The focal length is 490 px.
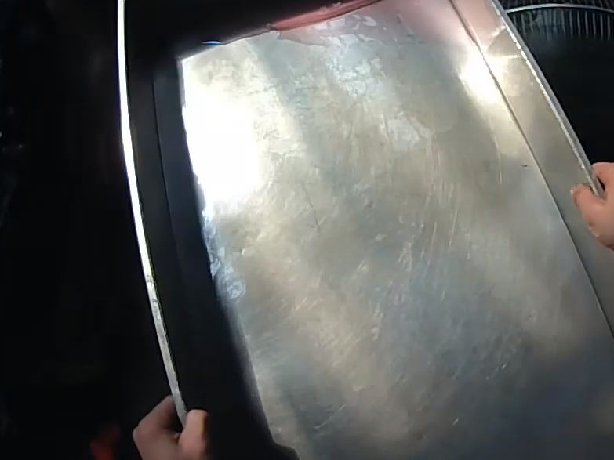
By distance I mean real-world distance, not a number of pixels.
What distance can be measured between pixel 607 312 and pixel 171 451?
0.463m

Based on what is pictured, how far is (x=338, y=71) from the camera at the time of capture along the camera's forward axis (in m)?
0.604

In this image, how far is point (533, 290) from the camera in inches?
19.19

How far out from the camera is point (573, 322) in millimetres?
463

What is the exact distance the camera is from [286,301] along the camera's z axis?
21.42 inches

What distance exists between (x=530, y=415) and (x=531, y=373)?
0.156 ft

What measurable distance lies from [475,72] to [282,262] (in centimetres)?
34.6

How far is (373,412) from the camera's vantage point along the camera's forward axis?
49.0 cm

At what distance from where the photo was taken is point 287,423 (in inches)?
19.87

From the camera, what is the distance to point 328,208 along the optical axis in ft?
1.838

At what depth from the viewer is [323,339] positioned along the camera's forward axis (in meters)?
0.525

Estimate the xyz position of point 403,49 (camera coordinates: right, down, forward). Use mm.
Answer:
(124, -241, 604)

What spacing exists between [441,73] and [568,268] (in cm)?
29.6

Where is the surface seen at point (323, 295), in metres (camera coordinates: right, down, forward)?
(0.017, 0.074, 0.539)

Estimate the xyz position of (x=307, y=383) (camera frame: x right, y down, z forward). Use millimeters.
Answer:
(-3, 167, 513)

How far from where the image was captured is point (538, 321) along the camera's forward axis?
1.558ft
